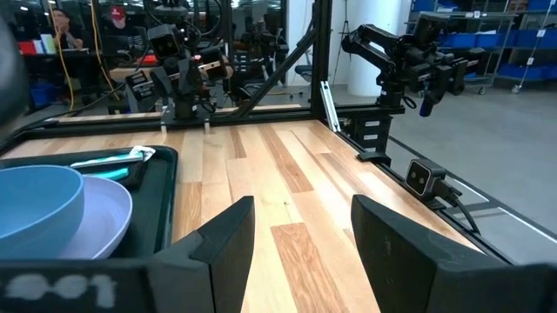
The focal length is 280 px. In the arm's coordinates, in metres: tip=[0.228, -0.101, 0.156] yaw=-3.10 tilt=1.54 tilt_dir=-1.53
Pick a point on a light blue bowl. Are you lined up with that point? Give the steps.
Light blue bowl: at (41, 188)
Spot straight below the gripper: below the picture
Error right in the picture ≈ -0.296 m
Error up in the picture ≈ 0.202 m
Picture right, in the arm's axes = (cos(yaw), sin(yaw)) = (cos(-3.10), sin(-3.10)) = (-0.999, -0.042)
Picture up, in the arm's axes = (-sin(yaw), cos(yaw)) = (0.042, -0.999)
Move = error right × picture right + error up × picture up = -0.296 × (-0.999, -0.042) + 0.202 × (0.042, -0.999) = (0.304, -0.189) m
New position = tip + move = (0.228, -0.101) + (0.304, -0.189) = (0.532, -0.290) m
Length of the move = √(0.304² + (-0.189)²) = 0.358 m
Lined up (within 0.02 m)? 0.358 ≥ 0.02, so no
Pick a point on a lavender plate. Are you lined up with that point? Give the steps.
Lavender plate: at (107, 214)
Spot straight below the gripper: below the picture
Error right in the picture ≈ -0.233 m
Error up in the picture ≈ 0.217 m
Picture right, in the arm's axes = (cos(yaw), sin(yaw)) = (cos(-3.10), sin(-3.10)) = (-0.999, -0.042)
Picture up, in the arm's axes = (-sin(yaw), cos(yaw)) = (0.042, -0.999)
Move = error right × picture right + error up × picture up = -0.233 × (-0.999, -0.042) + 0.217 × (0.042, -0.999) = (0.242, -0.207) m
New position = tip + move = (0.228, -0.101) + (0.242, -0.207) = (0.470, -0.308) m
Length of the move = √(0.242² + (-0.207)²) = 0.318 m
Lined up (within 0.02 m)? 0.318 ≥ 0.02, so no
